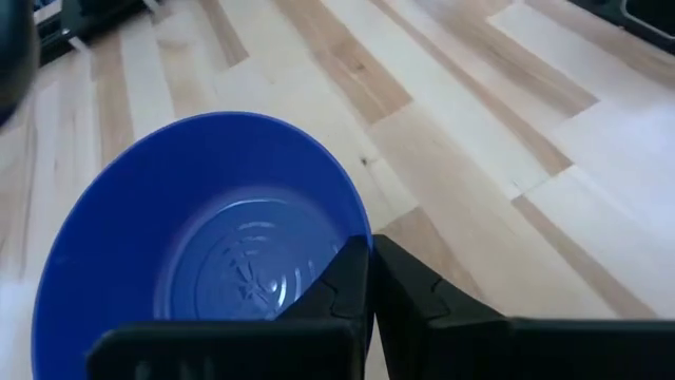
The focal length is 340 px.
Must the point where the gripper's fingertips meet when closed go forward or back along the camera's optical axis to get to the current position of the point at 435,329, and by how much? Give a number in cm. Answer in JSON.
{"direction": "back", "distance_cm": 5.4}

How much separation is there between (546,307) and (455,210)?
0.220ft

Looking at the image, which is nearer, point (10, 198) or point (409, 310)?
point (409, 310)

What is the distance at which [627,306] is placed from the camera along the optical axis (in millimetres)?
156

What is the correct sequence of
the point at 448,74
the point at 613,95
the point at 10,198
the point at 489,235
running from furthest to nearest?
the point at 10,198
the point at 448,74
the point at 613,95
the point at 489,235

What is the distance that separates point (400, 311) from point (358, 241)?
0.030 meters

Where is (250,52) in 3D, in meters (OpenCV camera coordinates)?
(-0.089, -0.140, 0.337)

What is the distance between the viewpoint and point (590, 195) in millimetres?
184

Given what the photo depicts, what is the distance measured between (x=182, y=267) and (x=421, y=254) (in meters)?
0.125

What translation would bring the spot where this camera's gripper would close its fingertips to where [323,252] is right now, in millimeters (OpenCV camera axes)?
(-17, 6, 36)

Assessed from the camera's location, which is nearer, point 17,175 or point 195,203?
point 195,203

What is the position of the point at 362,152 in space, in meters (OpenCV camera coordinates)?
(0.016, -0.029, 0.241)

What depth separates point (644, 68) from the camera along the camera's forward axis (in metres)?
0.212

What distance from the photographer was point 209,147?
14.2 cm

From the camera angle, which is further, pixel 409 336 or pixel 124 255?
pixel 124 255

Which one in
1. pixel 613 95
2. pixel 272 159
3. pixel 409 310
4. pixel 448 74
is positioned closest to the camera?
pixel 409 310

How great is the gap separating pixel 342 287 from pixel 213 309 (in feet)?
0.340

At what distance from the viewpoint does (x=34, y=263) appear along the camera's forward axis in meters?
0.277

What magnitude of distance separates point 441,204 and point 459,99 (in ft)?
0.273

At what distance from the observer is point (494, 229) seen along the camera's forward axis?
19.0 cm

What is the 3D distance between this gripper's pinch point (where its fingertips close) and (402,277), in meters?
0.034

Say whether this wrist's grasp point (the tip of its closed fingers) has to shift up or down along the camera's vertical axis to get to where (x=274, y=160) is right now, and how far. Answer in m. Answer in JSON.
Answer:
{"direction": "up", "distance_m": 0.032}

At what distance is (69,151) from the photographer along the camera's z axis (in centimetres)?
34.1

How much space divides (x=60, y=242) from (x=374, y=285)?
0.120 metres

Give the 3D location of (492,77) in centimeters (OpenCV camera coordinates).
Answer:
(10.8, -8.2, 24.1)

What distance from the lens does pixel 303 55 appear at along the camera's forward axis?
0.311 metres

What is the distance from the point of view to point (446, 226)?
19.8 centimetres
